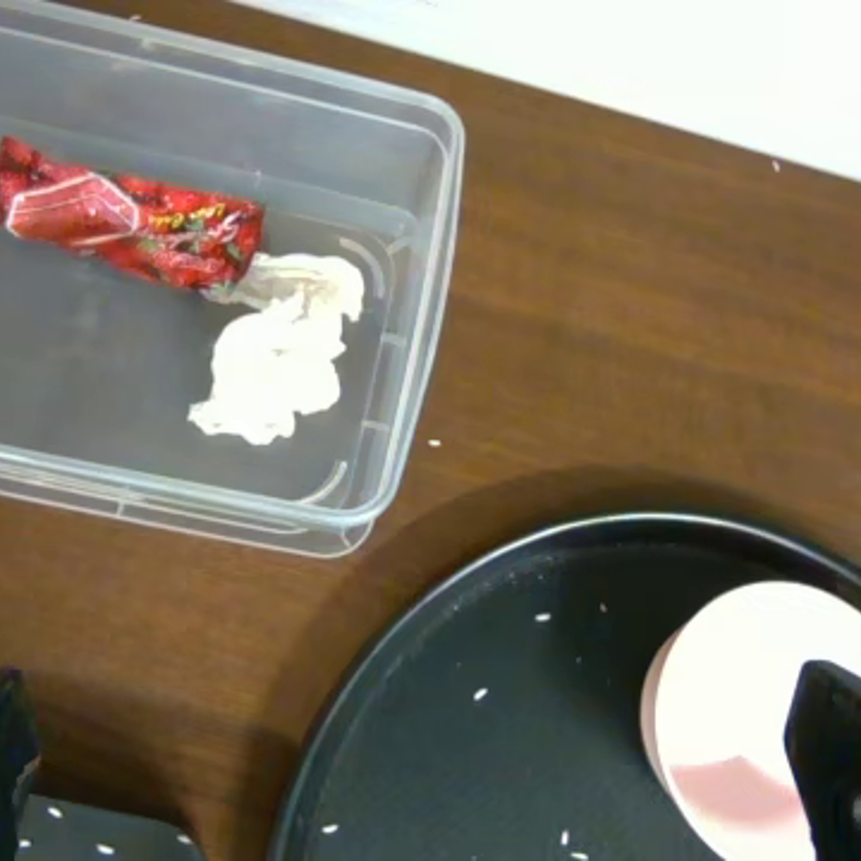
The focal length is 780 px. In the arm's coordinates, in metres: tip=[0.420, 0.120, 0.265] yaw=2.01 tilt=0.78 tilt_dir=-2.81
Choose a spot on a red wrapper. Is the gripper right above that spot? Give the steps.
Red wrapper: at (173, 235)
Going straight down, the gripper lands at: (354, 692)
Error right in the picture ~ -0.096 m
Error up in the picture ~ 0.212 m
Picture right, in the arm's axes = (cos(yaw), sin(yaw)) = (cos(2.01), sin(2.01)) = (-0.425, 0.905)
Picture up, in the arm's axes = (-sin(yaw), cos(yaw)) = (-0.905, -0.425)
Move = error right * picture right + error up * picture up = -0.096 * (-0.425, 0.905) + 0.212 * (-0.905, -0.425) = (-0.151, -0.177) m
Goal = tip + move = (0.420, 0.120) + (-0.151, -0.177) = (0.269, -0.057) m
Length of the move = sqrt((-0.151)**2 + (-0.177)**2) = 0.233 m
Lined up (within 0.02 m)? 0.233 >= 0.02, so no
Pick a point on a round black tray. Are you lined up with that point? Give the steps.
Round black tray: at (472, 754)
Going straight down, the gripper lands at: (354, 692)
Error right in the picture ~ 0.055 m
Error up in the picture ~ -0.027 m
Picture right, in the arm's axes = (cos(yaw), sin(yaw)) = (cos(2.01), sin(2.01)) = (-0.425, 0.905)
Picture up, in the arm's axes = (-sin(yaw), cos(yaw)) = (-0.905, -0.425)
Move = error right * picture right + error up * picture up = 0.055 * (-0.425, 0.905) + (-0.027) * (-0.905, -0.425) = (0.001, 0.061) m
Goal = tip + move = (0.420, 0.120) + (0.001, 0.061) = (0.421, 0.181) m
Length of the move = sqrt(0.001**2 + 0.061**2) = 0.061 m
Lined up (within 0.02 m)? 0.061 >= 0.02, so no
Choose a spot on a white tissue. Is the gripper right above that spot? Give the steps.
White tissue: at (281, 347)
Going straight down, the gripper lands at: (354, 692)
Error right in the picture ~ -0.039 m
Error up in the picture ~ 0.152 m
Picture right, in the arm's axes = (cos(yaw), sin(yaw)) = (cos(2.01), sin(2.01)) = (-0.425, 0.905)
Picture up, in the arm's axes = (-sin(yaw), cos(yaw)) = (-0.905, -0.425)
Move = error right * picture right + error up * picture up = -0.039 * (-0.425, 0.905) + 0.152 * (-0.905, -0.425) = (-0.121, -0.100) m
Goal = tip + move = (0.420, 0.120) + (-0.121, -0.100) = (0.299, 0.020) m
Length of the move = sqrt((-0.121)**2 + (-0.100)**2) = 0.157 m
Lined up (within 0.02 m)? 0.157 >= 0.02, so no
